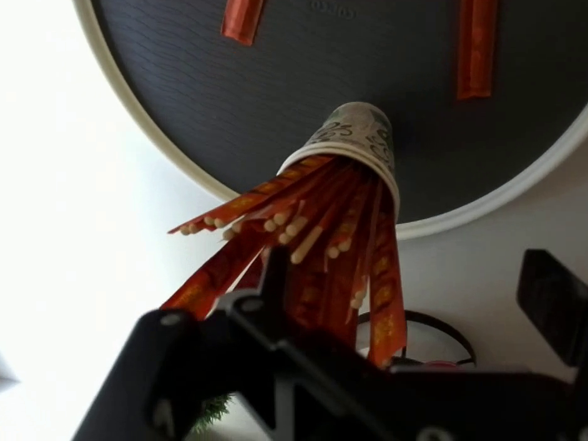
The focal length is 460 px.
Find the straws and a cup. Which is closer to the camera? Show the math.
Straws: at (316, 241), depth ~ 21.4 cm
Cup: at (356, 126), depth ~ 34.0 cm
Depths: 21.4 < 34.0
Closer to the camera: straws
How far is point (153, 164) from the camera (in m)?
0.497
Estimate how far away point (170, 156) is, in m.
0.459
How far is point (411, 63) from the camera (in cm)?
36.8
